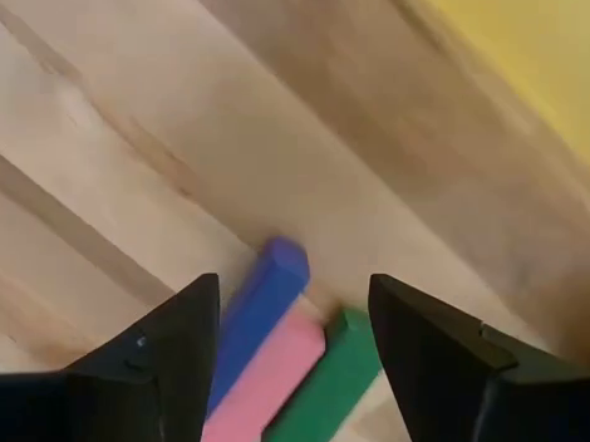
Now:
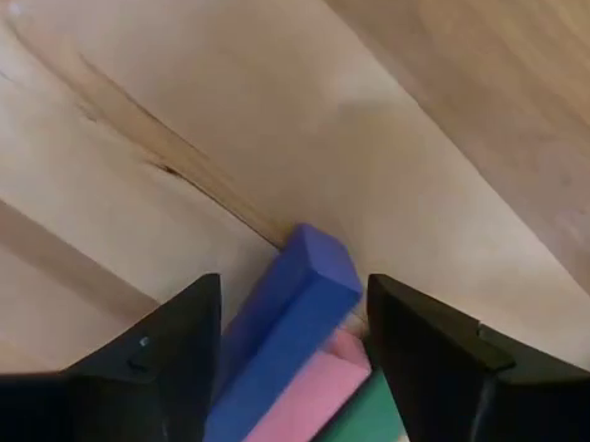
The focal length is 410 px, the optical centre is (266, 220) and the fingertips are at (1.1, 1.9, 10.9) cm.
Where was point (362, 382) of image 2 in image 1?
[319, 358]
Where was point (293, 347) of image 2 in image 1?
[260, 317]
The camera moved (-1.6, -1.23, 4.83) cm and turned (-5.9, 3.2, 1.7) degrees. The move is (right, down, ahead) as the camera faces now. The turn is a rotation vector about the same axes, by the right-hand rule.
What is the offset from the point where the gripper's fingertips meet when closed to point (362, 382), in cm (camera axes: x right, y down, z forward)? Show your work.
Same point in image 1: (319, 358)
Lens distortion: small
Without the rotation = (319, 358) rotated by (5.9, -3.2, -1.7) degrees = (298, 311)
Shift in y = 311 - 382 = -71 px
Pixels from centre = 311 - 220 = 91 px
Depth = (focal length * move down - pixels from centre * move ahead) / shift = (410 * (-1.23) - 91 * 4.83) / (-71) = (-504.3 - 439.53) / (-71) = -943.83 / (-71) = 13.3 cm
Right of the camera = (x - centre x) * depth / focal length = (362 - 266) * 13.3 / 410 = 3.1 cm
Down from the camera = (y - centre y) * depth / focal length = (382 - 220) * 13.3 / 410 = 5.3 cm
Offset = (right, down, depth) - fingertips = (3.1, 5.3, 13.3) - (1.1, 1.9, 10.9) = (2.0, 3.4, 2.4) cm
Between the fingers? no
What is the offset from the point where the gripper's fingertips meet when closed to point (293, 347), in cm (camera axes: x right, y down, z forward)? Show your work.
Same point in image 1: (260, 317)
Lens distortion: small
Without the rotation = (260, 317) rotated by (5.9, -3.2, -1.7) degrees = (240, 274)
Shift in y = 274 - 347 = -73 px
Pixels from centre = 274 - 220 = 54 px
Depth = (focal length * move down - pixels from centre * move ahead) / shift = (410 * (-1.23) - 54 * 4.83) / (-73) = (-504.3 - 260.82) / (-73) = -765.12 / (-73) = 10.5 cm
Right of the camera = (x - centre x) * depth / focal length = (293 - 266) * 10.5 / 410 = 0.7 cm
Down from the camera = (y - centre y) * depth / focal length = (347 - 220) * 10.5 / 410 = 3.3 cm
Offset = (right, down, depth) - fingertips = (0.7, 3.3, 10.5) - (1.1, 1.9, 10.9) = (-0.4, 1.4, -0.4) cm
Between the fingers? maybe
